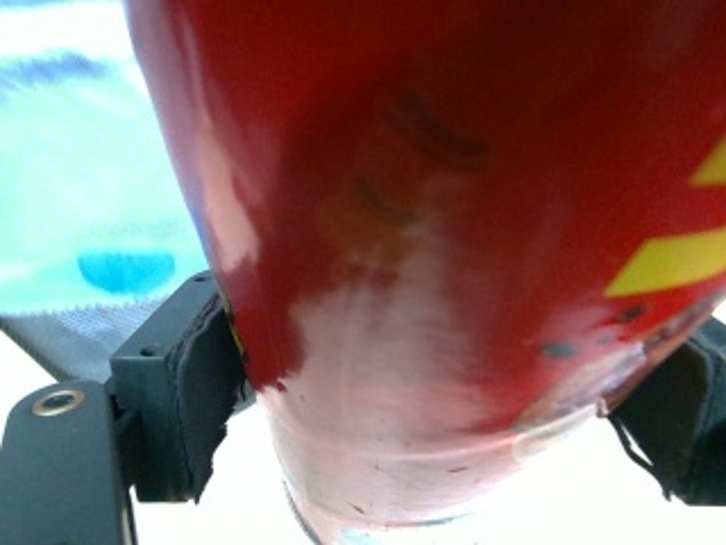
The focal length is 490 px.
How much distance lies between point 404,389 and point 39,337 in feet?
0.864

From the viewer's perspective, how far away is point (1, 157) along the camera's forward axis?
13.5 centimetres

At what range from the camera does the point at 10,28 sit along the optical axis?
113 mm

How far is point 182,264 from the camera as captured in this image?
0.183 meters

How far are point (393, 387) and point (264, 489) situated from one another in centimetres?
28.8

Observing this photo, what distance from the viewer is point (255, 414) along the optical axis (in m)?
0.343

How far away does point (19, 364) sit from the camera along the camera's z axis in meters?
0.355

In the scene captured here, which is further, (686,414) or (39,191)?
(39,191)

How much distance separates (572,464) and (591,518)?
0.034m

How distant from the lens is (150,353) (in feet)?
0.240

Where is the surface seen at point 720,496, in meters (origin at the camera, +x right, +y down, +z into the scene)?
(0.057, 0.035, 0.076)

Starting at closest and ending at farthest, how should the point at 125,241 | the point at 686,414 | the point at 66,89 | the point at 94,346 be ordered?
the point at 686,414 → the point at 66,89 → the point at 125,241 → the point at 94,346

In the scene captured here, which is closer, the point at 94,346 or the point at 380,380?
the point at 380,380

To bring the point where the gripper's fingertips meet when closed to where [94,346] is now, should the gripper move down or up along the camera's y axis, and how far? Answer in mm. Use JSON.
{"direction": "down", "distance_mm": 32}

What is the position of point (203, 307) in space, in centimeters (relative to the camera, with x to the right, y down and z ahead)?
(-2.7, 0.6, 8.5)

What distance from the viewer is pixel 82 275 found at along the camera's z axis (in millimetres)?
170

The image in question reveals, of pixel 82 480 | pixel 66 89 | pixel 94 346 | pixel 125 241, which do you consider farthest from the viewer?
pixel 94 346

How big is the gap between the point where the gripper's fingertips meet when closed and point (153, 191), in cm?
9.4

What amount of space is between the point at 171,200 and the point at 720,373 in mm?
151

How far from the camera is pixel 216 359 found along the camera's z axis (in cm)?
8.4

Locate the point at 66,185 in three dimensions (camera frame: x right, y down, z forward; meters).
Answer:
(-0.087, -0.026, 0.146)

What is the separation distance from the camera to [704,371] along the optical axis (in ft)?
0.234

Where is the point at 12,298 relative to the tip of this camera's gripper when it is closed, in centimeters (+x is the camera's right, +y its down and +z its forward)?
(-13.2, 0.1, 5.7)

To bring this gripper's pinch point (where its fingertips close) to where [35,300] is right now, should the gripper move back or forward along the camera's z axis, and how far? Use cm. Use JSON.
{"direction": "forward", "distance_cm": 6.0}

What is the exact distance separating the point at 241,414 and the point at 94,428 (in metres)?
0.295

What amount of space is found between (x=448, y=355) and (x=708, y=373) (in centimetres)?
4.4

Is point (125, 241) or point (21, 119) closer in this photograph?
point (21, 119)
